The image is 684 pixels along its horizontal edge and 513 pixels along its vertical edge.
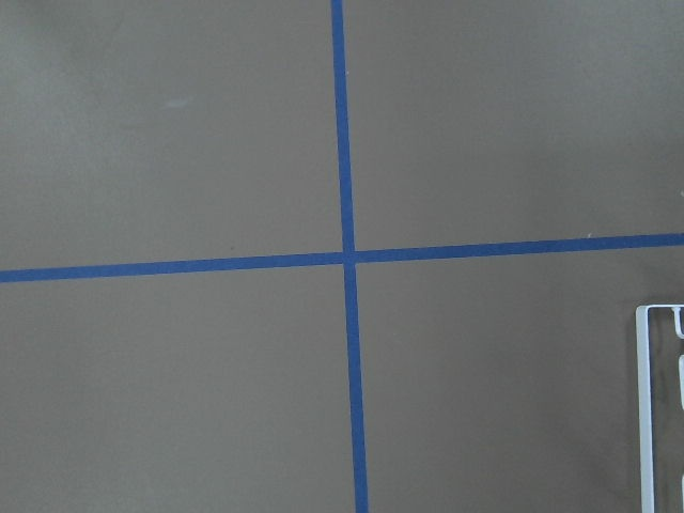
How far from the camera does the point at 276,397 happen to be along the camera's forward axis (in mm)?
402

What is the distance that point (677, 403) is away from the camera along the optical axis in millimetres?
387

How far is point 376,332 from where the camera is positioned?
0.404 m

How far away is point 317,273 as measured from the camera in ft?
1.351

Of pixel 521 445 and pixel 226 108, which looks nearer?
pixel 521 445

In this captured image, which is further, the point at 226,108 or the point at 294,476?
the point at 226,108

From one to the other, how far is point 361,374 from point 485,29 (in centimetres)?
31.3

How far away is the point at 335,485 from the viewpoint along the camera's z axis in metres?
0.393

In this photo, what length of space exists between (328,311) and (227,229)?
11.0 cm

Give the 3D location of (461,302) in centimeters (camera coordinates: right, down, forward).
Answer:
(9.7, 3.6, 40.5)

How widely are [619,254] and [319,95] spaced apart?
28.3cm

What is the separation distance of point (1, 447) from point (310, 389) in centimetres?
25.9

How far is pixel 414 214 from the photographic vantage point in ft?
1.359

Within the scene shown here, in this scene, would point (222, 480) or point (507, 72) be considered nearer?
point (222, 480)

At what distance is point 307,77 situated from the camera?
1.412 feet

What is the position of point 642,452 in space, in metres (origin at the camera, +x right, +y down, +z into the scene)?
(0.232, 0.150, 0.381)

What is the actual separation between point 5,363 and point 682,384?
0.548 metres

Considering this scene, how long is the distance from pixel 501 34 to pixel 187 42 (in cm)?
27.5

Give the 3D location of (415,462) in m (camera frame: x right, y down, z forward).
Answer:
(0.058, 0.161, 0.392)

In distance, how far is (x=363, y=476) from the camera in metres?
0.393

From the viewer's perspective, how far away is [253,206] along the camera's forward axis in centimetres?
42.0
